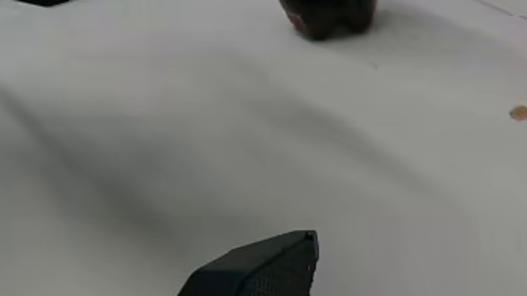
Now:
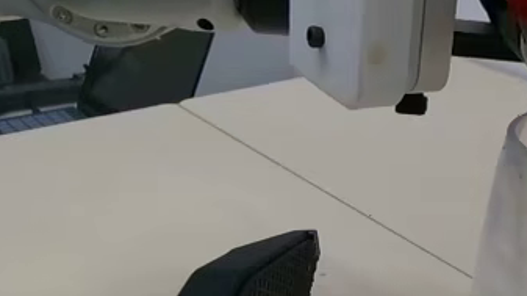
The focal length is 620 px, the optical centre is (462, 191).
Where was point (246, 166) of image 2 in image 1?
out of view
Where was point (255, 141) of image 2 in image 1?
out of view
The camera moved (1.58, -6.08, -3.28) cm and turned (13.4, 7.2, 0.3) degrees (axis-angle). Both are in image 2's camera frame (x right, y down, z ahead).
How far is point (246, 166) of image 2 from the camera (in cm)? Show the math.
Match in image 1: out of view, so can't triangulate
Estimated depth: about 57.4 cm
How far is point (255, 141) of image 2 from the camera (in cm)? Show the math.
Match in image 1: out of view, so can't triangulate
Estimated depth: about 62.9 cm
